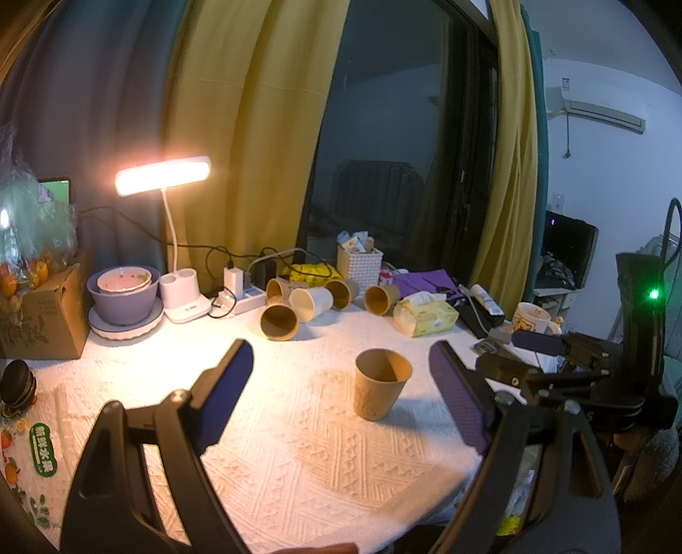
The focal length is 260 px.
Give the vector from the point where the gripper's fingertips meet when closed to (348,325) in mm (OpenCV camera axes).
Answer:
(21, 70, 417)

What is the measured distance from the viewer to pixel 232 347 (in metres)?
0.100

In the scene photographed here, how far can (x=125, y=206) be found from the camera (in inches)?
15.41

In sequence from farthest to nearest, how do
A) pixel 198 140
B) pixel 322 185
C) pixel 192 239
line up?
pixel 322 185, pixel 192 239, pixel 198 140

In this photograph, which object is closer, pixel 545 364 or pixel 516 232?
pixel 545 364

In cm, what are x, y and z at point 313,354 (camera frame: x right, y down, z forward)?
(-4.5, 13.8, 44.0)

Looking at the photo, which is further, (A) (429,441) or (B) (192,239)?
(B) (192,239)

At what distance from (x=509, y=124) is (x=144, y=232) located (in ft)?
4.530

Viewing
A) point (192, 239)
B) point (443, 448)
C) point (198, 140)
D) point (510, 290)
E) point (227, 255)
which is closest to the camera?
point (443, 448)

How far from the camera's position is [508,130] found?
0.857 meters

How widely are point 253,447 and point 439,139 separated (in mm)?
1385

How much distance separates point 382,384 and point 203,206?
0.477 meters

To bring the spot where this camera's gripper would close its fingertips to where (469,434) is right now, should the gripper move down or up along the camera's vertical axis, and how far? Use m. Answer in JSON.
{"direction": "down", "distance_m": 0.021}

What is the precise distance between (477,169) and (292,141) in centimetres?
96.1

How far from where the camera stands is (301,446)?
259 millimetres

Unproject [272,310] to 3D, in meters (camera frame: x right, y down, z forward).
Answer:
(-0.122, 0.063, 0.463)

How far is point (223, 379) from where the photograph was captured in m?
0.084

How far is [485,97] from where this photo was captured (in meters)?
0.911

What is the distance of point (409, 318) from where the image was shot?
1.723 feet

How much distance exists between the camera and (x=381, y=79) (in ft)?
2.617

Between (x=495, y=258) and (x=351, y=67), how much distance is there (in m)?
1.013

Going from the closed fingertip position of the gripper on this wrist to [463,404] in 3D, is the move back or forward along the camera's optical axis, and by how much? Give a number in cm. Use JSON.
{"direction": "back", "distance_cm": 5.3}

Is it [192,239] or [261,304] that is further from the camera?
[261,304]

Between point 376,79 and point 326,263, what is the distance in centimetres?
74.9

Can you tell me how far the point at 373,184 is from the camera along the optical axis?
94.4 centimetres

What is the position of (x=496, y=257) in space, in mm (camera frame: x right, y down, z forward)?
(734, -86, 1057)

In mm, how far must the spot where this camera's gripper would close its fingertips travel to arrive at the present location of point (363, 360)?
214
